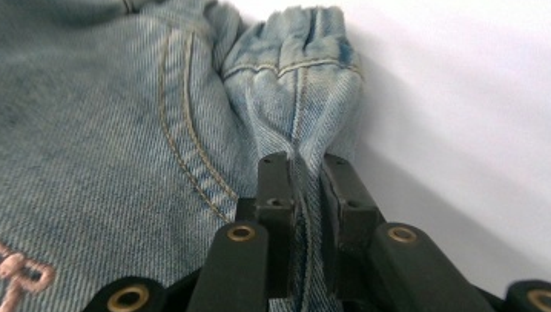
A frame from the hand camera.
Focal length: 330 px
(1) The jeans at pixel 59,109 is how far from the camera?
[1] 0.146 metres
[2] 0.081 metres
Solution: [1]
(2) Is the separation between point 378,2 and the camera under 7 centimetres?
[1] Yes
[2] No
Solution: [2]
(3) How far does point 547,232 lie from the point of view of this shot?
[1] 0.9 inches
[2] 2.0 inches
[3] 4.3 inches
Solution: [3]
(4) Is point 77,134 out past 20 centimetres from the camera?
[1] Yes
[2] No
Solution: [2]
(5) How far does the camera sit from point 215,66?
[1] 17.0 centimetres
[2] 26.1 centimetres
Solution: [1]
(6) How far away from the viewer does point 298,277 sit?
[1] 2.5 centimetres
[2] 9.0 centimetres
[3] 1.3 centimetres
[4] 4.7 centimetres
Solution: [2]
